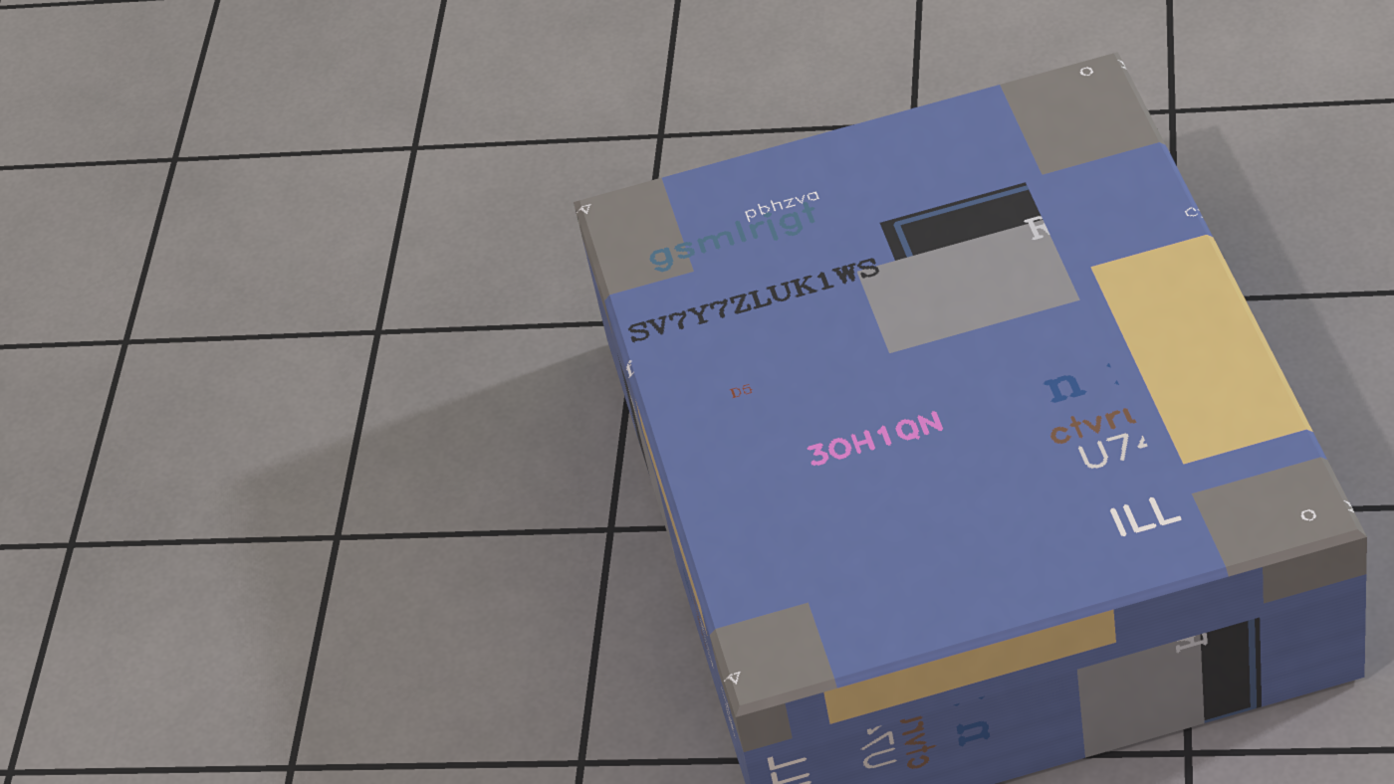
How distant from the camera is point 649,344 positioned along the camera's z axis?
1.283 ft

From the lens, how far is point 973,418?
1.232 feet

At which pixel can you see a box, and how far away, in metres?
(971, 442), 0.373 metres

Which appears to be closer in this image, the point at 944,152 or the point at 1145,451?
the point at 1145,451

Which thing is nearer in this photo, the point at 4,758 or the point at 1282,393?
the point at 1282,393

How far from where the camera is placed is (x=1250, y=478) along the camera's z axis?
36.4 centimetres

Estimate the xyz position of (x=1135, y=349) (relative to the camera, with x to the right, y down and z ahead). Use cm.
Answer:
(5.2, -0.5, 37.9)

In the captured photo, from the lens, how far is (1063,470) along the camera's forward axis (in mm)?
368

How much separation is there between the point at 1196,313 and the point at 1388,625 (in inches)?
1.73

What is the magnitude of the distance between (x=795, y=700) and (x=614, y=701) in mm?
43

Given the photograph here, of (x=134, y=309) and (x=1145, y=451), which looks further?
(x=134, y=309)

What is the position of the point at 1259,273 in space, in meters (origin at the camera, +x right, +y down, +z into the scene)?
(0.075, -0.016, 0.422)

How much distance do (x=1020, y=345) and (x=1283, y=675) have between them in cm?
5.0

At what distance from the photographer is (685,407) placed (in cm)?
38.3

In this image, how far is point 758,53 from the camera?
0.466 m

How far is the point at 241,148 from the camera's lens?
468 millimetres

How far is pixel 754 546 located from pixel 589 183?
10.0cm

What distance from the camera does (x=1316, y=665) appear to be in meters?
0.372
